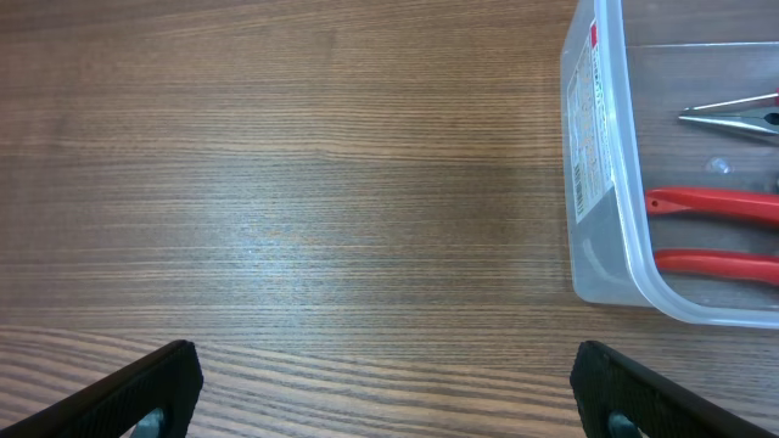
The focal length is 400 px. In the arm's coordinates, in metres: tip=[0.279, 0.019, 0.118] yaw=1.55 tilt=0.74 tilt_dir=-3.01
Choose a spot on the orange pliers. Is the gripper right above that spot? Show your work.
Orange pliers: pixel (737, 205)
Going straight down, the gripper lands at: (420, 344)
Offset right in the picture ≈ 0.165 m
Offset up in the picture ≈ 0.069 m
Picture right, in the arm's axes = (cos(yaw), sin(yaw)) = (cos(1.55), sin(1.55)) = (0.021, 1.000)
Picture up, in the arm's axes = (-sin(yaw), cos(yaw)) = (-1.000, 0.021)
Move = offset right × picture right + offset up × picture up = 0.165 × (0.021, 1.000) + 0.069 × (-1.000, 0.021) = (-0.066, 0.166) m
New position = tip + move = (0.279, 0.019) + (-0.066, 0.166) = (0.213, 0.185) m
Length of the move = √((-0.066)² + 0.166²) = 0.179 m
Lined up (within 0.02 m)? 0.179 ≥ 0.02, so no
